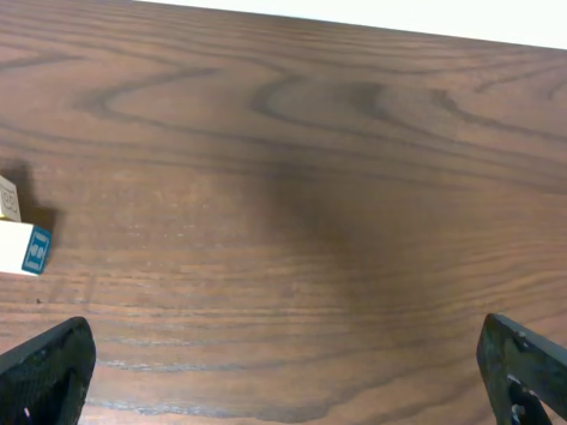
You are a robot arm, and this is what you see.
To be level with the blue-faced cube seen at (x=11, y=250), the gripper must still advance 136mm.
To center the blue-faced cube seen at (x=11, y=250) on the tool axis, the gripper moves 168mm left and 54mm down.
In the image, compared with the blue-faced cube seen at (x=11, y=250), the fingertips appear lower.
